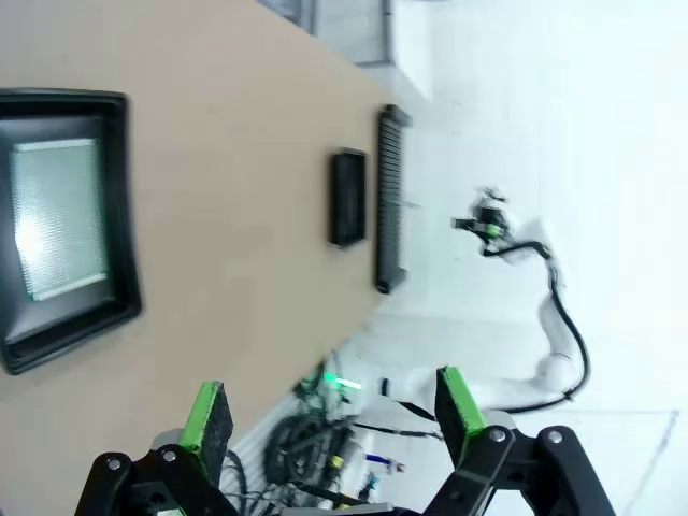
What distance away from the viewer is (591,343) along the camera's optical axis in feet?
5.776

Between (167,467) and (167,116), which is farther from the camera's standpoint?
(167,116)

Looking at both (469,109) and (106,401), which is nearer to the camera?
(106,401)

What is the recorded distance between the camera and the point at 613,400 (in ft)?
5.683

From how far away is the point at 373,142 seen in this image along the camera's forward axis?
90.4 centimetres

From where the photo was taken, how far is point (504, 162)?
183.0 centimetres

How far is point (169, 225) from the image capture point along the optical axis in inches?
14.20

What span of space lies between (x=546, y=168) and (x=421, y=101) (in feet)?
2.457

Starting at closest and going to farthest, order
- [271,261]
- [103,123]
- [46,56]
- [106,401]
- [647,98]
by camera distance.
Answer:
[46,56] → [103,123] → [106,401] → [271,261] → [647,98]

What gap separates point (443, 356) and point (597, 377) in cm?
90.9

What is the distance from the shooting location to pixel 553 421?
189.5 cm

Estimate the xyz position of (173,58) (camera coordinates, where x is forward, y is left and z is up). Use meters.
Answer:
(0.330, 0.171, 0.207)

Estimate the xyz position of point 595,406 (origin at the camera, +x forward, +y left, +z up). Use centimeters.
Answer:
(177.9, -142.9, -81.4)

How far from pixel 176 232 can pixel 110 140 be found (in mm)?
126

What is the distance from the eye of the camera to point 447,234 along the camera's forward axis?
202.2cm

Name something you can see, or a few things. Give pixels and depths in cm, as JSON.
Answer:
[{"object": "ESD tray", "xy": [125, 204], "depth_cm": 27.9}, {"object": "BCB", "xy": [59, 218], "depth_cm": 24.6}]

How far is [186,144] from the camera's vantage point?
0.369m

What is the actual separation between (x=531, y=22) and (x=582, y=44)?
296mm
